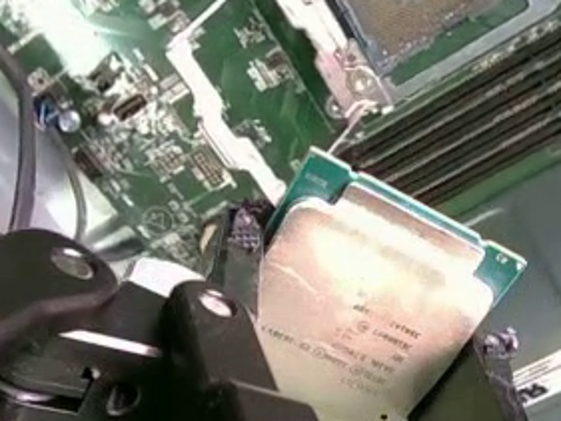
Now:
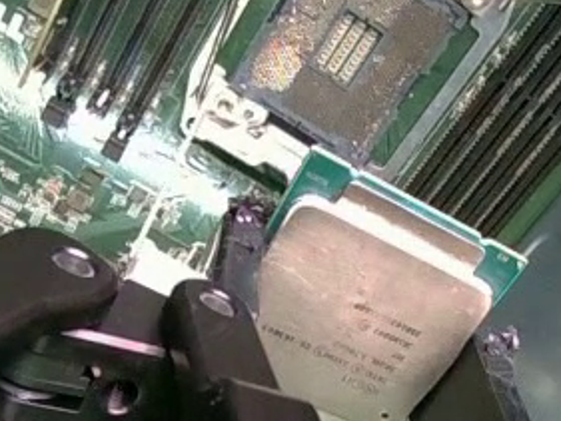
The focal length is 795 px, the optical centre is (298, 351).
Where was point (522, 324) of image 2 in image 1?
hidden
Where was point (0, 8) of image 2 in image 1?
out of view
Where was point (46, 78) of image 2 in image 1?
out of view
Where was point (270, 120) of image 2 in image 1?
out of view
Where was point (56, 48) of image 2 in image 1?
out of view
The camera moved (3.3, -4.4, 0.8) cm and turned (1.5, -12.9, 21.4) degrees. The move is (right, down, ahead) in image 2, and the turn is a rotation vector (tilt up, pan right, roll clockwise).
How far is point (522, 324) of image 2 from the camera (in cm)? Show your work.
Match in image 1: hidden, so can't triangulate
Estimated depth ≈ 26.5 cm
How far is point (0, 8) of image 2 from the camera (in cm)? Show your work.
Match in image 1: out of view, so can't triangulate
Estimated depth ≈ 24.0 cm
